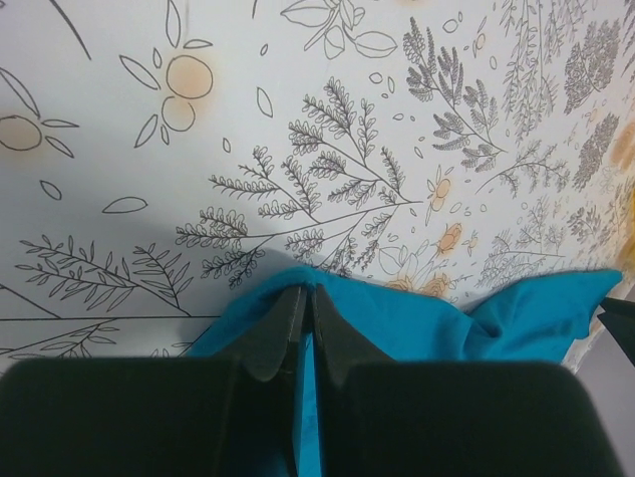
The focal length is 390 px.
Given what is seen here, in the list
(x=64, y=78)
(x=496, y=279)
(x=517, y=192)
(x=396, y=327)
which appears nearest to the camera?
(x=64, y=78)

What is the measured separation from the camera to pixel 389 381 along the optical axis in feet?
0.105

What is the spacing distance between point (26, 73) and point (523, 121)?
0.228 m

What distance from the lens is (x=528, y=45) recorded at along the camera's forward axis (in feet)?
0.637

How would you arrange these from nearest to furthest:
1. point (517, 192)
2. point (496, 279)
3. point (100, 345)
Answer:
point (100, 345)
point (517, 192)
point (496, 279)

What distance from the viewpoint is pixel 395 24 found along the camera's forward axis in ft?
0.457

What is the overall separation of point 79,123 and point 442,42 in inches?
5.30

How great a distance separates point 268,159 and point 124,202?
46mm

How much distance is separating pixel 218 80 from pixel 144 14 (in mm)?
24

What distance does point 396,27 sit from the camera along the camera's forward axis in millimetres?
140

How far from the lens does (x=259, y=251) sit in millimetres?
144

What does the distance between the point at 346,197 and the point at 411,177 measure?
0.129 ft

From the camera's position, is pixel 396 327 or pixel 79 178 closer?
pixel 79 178

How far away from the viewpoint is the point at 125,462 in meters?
0.028

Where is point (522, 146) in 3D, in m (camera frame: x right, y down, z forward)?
(0.121, -0.055, 0.234)

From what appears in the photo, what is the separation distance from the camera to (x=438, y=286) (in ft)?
0.801

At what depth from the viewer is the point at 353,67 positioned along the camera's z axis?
13.6 centimetres

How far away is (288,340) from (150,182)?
0.196ft

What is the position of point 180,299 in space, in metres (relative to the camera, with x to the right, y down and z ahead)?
(-0.047, 0.021, 0.132)

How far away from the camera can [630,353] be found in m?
0.520

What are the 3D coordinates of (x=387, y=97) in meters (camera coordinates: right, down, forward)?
(0.027, -0.054, 0.151)

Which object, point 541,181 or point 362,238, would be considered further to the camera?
point 541,181

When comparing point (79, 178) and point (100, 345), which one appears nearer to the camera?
point (79, 178)
